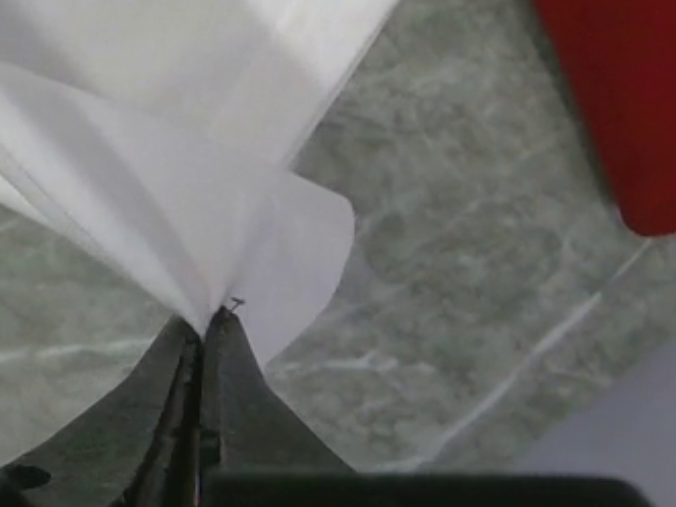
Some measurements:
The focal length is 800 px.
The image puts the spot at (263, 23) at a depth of 22.4 centimetres.
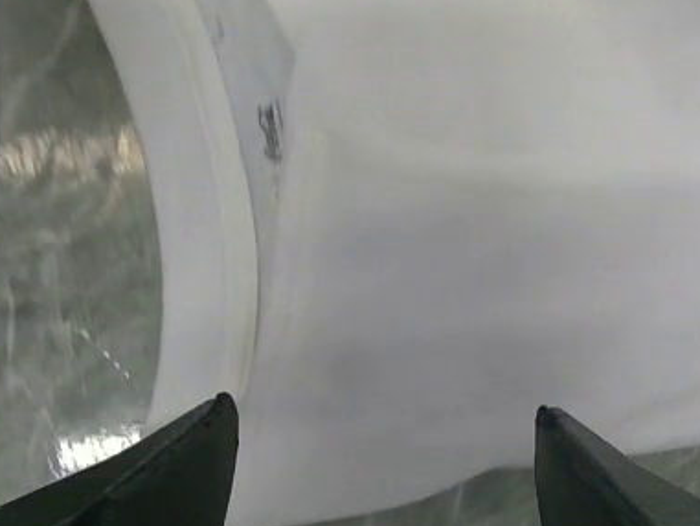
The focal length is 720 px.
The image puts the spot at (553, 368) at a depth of 24.2 centimetres.
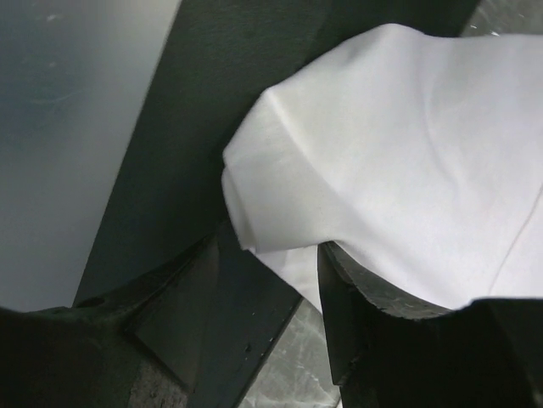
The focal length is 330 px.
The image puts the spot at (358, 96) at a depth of 15.5 centimetres.
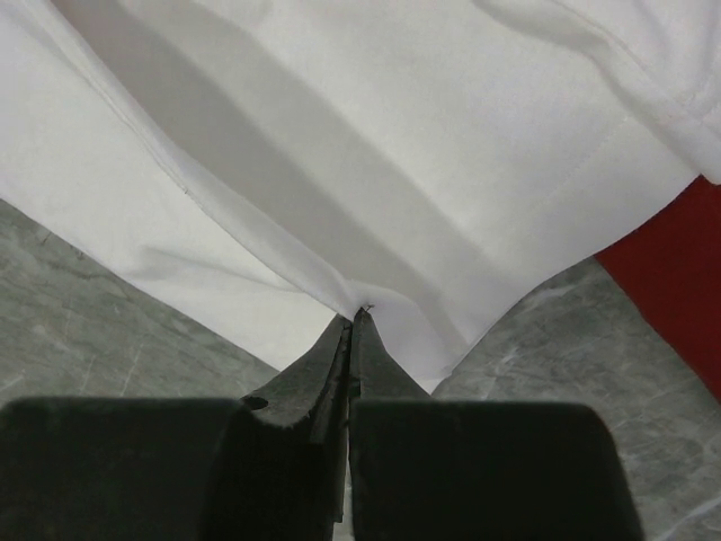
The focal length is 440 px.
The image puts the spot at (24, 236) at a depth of 22.3 centimetres.
